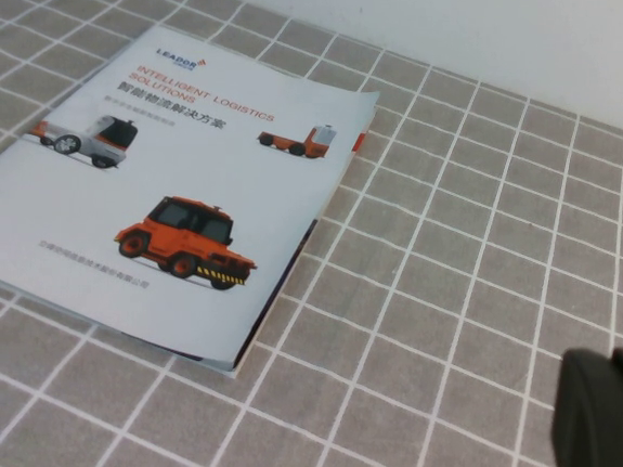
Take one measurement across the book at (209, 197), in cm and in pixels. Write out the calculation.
Actual span ≈ 20.3 cm
Edges: (32, 128), (308, 236)
Span in the image = √((308 - 32)² + (236 - 128)²) = 296 px
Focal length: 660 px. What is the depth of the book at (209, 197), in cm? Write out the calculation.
Depth = focal length × actual span / span in the image = 660 × 20.3 / 296 = 45.3 cm
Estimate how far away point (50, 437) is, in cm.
31.8
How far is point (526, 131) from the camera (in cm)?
59.4
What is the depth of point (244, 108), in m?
0.525
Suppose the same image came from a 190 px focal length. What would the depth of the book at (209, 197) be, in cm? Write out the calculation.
Depth = focal length × actual span / span in the image = 190 × 20.3 / 296 = 13.0 cm
